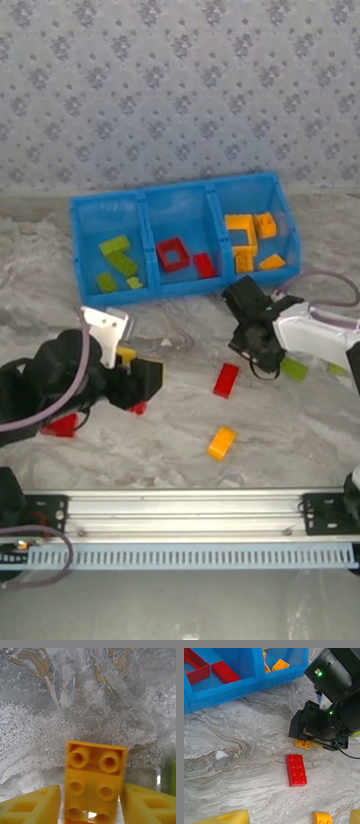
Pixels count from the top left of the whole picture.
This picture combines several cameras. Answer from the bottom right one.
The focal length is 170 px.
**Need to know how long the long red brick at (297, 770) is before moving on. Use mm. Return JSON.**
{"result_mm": 65}

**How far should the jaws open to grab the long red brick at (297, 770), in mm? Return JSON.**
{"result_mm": 36}

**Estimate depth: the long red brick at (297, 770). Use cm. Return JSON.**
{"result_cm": 34.7}

